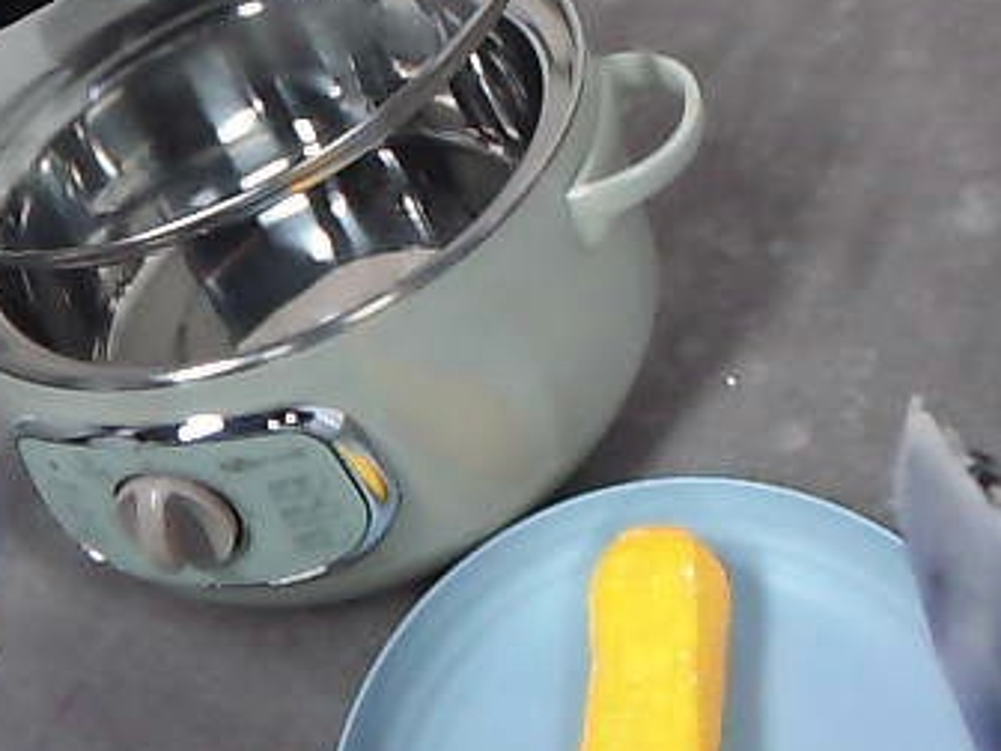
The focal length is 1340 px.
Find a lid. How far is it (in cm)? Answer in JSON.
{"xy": [239, 61], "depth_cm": 55.1}
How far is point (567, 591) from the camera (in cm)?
43.4
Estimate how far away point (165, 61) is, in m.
0.543
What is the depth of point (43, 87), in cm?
52.4
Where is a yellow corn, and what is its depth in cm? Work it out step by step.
Pixel: (656, 597)
Edges: (584, 727), (717, 734)
Apparent span = sqrt((717 - 584)**2 + (734 - 727)**2) = 133 px
Physical span ~ 3.6 cm
Depth = focal length * physical span / apparent span = 1340 * 3.6 / 133 = 36.3 cm
